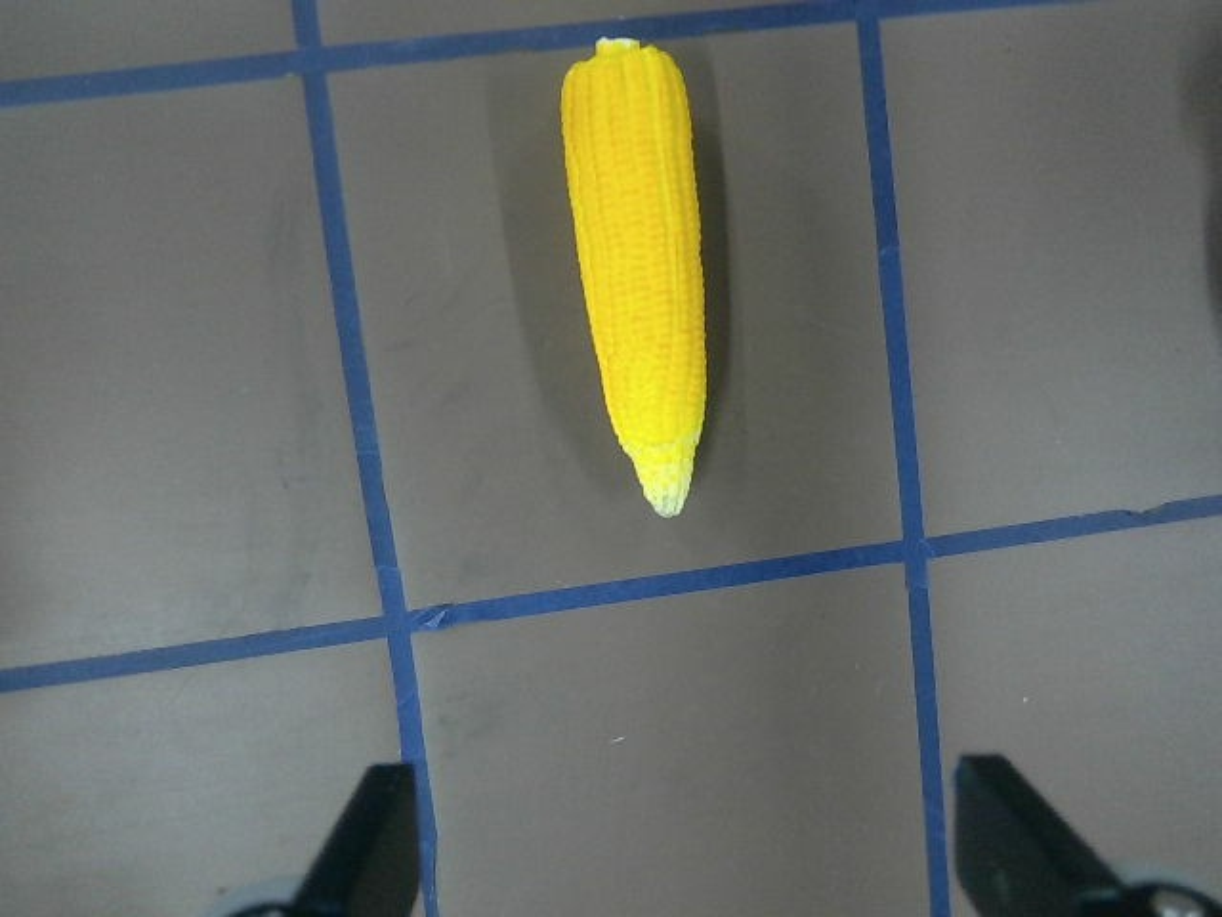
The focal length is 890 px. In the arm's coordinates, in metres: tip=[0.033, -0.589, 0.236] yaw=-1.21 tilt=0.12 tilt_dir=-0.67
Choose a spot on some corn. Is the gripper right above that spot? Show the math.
Corn: at (625, 123)
Spot straight below the gripper: (594, 570)
Offset right in the picture ≈ 0.013 m
Offset up in the picture ≈ 0.178 m
Picture right, in the arm's axes = (cos(yaw), sin(yaw)) = (cos(-1.21), sin(-1.21)) = (0.353, -0.936)
Picture up, in the arm's axes = (-sin(yaw), cos(yaw)) = (0.936, 0.353)
Move = offset right × picture right + offset up × picture up = 0.013 × (0.353, -0.936) + 0.178 × (0.936, 0.353) = (0.171, 0.051) m
Target = tip + move = (0.033, -0.589) + (0.171, 0.051) = (0.204, -0.538) m
Length of the move = √(0.171² + 0.051²) = 0.178 m
Lined up (within 0.02 m)? 0.178 ≥ 0.02, so no
